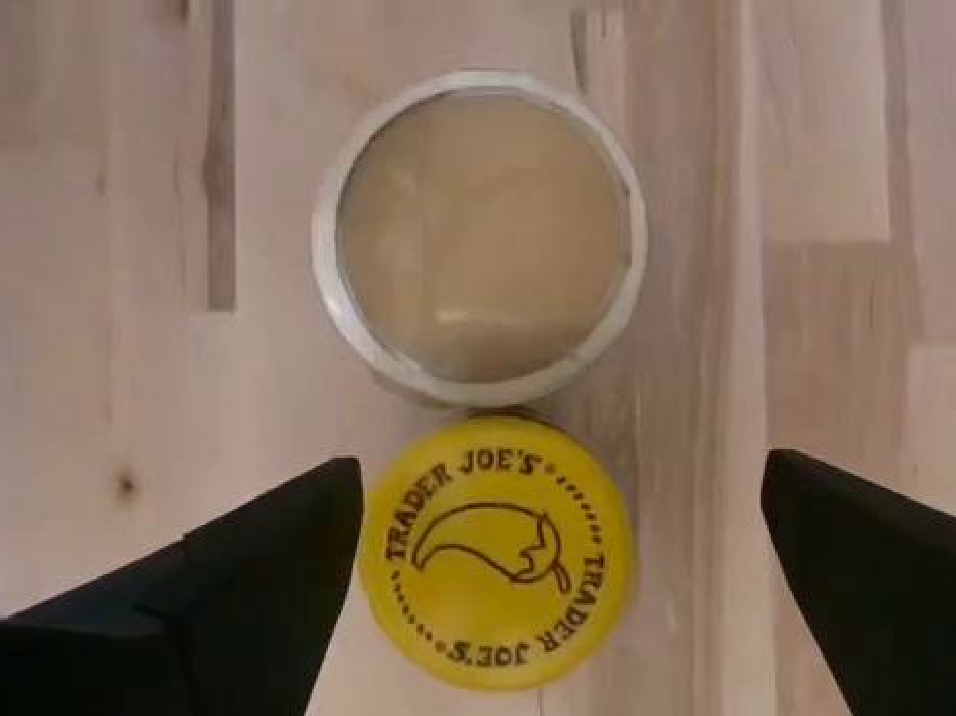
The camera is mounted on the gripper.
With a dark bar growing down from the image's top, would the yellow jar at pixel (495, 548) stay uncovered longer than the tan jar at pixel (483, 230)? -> Yes.
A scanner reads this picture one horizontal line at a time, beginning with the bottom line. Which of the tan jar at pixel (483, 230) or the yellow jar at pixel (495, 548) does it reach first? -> The yellow jar.
